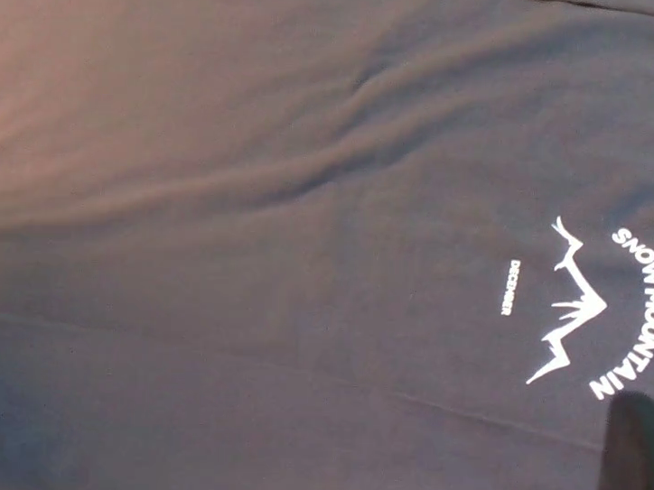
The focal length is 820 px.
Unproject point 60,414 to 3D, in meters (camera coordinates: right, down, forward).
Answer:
(-0.132, 0.085, 0.422)

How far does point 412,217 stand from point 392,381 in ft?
0.291

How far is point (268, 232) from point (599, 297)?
17.4 centimetres

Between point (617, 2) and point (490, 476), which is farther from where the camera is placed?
point (617, 2)

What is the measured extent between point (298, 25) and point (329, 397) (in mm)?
226

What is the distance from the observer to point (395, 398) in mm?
393

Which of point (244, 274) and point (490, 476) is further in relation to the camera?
point (244, 274)

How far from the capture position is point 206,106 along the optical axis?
0.480 metres

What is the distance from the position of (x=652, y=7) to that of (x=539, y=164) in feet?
0.392

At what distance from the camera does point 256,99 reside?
0.475m

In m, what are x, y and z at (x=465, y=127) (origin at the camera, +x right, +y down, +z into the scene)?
(0.076, -0.065, 0.446)

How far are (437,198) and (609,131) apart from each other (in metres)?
0.099

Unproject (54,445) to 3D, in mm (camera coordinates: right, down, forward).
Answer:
(-133, 98, 416)

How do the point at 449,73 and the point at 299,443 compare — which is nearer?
the point at 299,443

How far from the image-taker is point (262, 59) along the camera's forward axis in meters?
0.486

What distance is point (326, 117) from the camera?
0.462 metres

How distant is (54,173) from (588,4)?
1.050ft

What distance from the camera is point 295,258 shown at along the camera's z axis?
0.431 metres

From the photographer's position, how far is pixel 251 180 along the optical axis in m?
0.454

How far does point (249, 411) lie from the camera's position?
404 mm

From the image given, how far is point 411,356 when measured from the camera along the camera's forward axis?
400 millimetres
